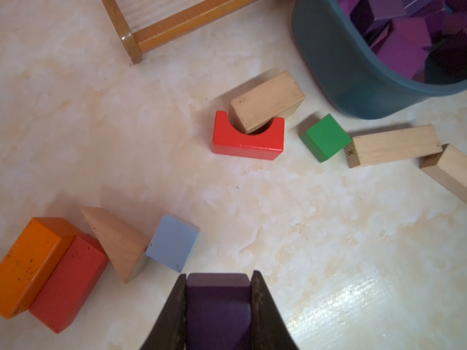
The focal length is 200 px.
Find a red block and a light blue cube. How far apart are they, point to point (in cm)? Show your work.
Red block: at (66, 290), depth ≈ 14.9 cm
Light blue cube: at (173, 242), depth ≈ 14.2 cm
Difference across the image ≈ 9.0 cm
Depth difference = 14.9 - 14.2 = 0.7 cm
Total distance = sqrt(difference across the image^2 + depth difference^2) = sqrt(9.0^2 + 0.7^2) = 9.0 cm
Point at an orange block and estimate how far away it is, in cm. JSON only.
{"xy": [15, 283], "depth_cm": 13.9}
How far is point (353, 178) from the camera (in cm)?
18.1
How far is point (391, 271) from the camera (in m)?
0.165
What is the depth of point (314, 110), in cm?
19.5
